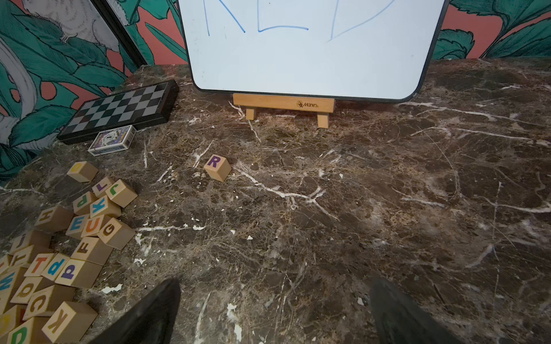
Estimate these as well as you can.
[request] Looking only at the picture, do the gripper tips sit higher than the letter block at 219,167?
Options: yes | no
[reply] no
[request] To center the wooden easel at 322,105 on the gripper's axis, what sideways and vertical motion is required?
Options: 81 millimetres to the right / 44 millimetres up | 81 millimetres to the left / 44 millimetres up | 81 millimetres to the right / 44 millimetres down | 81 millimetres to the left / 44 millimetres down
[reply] 81 millimetres to the right / 44 millimetres up
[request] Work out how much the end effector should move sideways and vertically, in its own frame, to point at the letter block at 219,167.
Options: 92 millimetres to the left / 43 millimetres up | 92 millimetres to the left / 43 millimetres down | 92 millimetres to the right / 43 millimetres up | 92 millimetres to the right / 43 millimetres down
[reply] 92 millimetres to the left / 43 millimetres down
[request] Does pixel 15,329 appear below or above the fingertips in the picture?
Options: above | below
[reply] below
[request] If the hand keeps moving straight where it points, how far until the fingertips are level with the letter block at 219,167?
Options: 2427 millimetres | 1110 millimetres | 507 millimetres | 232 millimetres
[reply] 232 millimetres
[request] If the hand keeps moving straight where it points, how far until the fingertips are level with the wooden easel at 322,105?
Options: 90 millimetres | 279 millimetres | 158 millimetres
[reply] 279 millimetres
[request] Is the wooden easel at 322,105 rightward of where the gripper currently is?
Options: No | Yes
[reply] Yes
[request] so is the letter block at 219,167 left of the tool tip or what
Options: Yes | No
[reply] Yes
